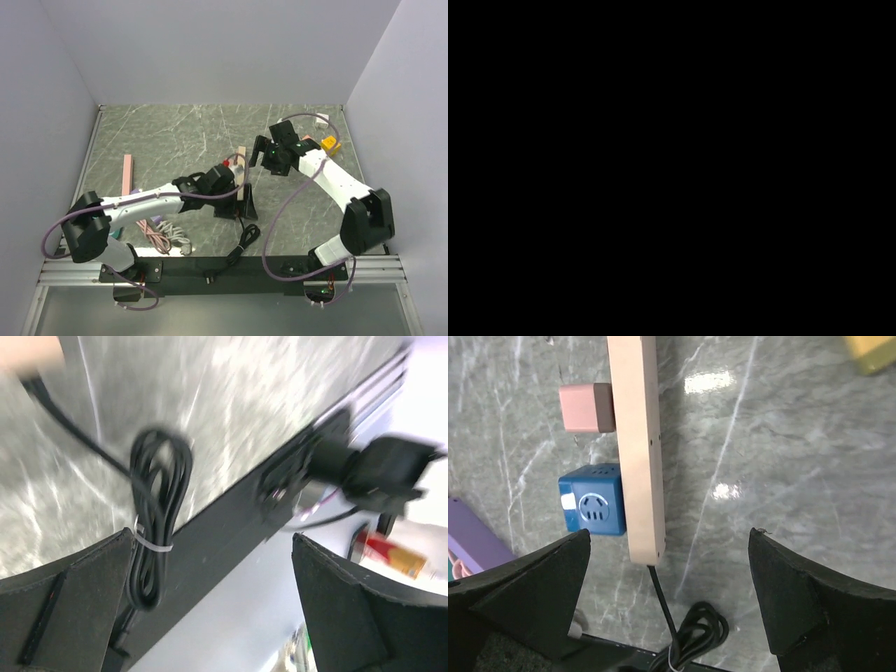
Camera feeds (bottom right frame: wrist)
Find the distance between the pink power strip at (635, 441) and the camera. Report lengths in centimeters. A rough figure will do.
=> 24 centimeters
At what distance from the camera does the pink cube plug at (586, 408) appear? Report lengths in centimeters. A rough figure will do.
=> 23 centimeters
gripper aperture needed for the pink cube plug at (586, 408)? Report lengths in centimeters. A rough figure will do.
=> 4 centimeters
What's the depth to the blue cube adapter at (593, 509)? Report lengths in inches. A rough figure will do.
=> 10 inches
